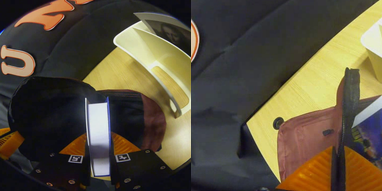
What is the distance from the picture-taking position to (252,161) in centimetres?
58.8

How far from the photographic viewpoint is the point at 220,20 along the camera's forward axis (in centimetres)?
35.2

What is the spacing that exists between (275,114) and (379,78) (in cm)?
41.2

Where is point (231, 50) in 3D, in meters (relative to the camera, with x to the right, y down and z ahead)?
(-0.166, -0.141, 0.434)

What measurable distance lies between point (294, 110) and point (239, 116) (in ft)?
0.79

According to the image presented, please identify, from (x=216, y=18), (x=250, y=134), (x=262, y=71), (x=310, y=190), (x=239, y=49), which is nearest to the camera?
(x=310, y=190)

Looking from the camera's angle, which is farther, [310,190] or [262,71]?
[262,71]

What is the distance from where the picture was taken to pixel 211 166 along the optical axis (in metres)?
0.50

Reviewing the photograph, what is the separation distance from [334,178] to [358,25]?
711 millimetres

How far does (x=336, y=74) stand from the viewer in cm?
55.4

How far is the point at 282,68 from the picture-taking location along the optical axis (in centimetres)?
59.3

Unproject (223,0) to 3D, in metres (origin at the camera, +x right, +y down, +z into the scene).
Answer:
(-0.181, -0.255, 0.314)

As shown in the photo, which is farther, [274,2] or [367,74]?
[367,74]

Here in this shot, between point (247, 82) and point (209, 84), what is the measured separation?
0.446 ft

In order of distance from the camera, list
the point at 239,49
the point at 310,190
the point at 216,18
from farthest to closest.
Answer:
the point at 239,49, the point at 216,18, the point at 310,190

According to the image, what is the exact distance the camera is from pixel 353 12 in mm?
570

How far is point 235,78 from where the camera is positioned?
51.3cm

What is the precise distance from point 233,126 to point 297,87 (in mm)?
337

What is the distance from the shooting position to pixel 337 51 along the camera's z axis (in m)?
0.59

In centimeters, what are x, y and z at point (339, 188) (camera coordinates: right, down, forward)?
(2.7, 6.5, 7.9)

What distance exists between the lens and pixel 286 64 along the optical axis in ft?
1.96

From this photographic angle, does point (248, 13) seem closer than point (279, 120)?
Yes

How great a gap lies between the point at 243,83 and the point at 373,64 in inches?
16.62
